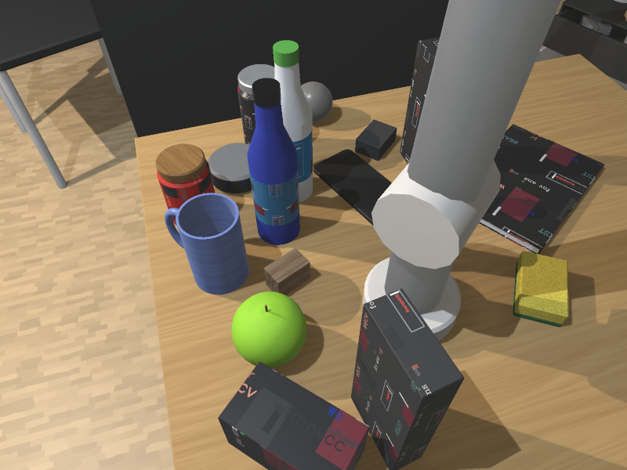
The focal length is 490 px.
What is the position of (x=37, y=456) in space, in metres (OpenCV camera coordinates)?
(-0.611, 0.490, 1.088)

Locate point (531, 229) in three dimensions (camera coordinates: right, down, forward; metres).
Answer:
(0.301, -0.007, 0.677)

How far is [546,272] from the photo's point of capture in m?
0.61

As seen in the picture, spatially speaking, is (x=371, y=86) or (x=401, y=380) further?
(x=371, y=86)

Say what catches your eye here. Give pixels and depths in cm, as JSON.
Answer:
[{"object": "box", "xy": [401, 378], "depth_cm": 36.8}, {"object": "book", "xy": [536, 187], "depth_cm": 73.1}, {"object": "bottle", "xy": [273, 168], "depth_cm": 57.0}, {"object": "mug", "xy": [213, 254], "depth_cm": 56.2}]

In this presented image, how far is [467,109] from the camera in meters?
0.35

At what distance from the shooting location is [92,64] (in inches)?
83.50

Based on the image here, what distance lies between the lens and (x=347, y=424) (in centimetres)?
44.7

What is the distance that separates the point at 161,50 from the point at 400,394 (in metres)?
0.74

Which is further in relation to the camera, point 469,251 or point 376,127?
point 376,127

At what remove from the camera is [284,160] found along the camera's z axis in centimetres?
57.1

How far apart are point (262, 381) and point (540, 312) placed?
0.34m

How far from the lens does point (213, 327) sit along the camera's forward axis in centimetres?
59.5

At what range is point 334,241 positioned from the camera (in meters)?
0.68

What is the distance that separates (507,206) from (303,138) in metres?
0.31

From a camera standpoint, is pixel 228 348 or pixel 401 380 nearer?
pixel 401 380

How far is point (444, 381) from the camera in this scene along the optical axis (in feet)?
1.15

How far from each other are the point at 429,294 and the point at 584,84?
25.50 inches
